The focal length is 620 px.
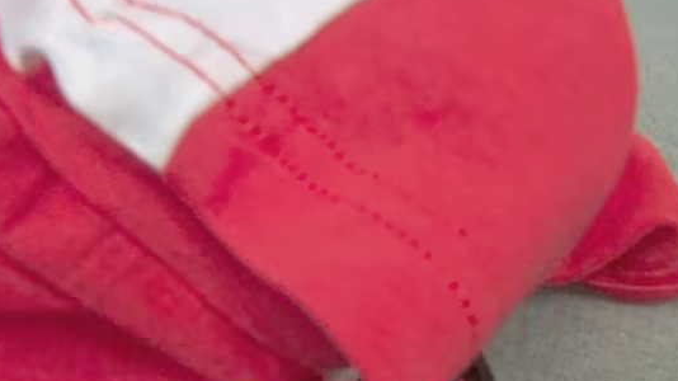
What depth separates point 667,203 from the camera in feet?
0.464

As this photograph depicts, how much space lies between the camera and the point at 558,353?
140 millimetres

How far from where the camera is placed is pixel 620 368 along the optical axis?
0.135 meters

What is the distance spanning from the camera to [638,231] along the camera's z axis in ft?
0.462

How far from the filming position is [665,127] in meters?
0.204

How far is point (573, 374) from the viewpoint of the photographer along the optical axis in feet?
0.445

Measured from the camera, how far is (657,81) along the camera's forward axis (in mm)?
229
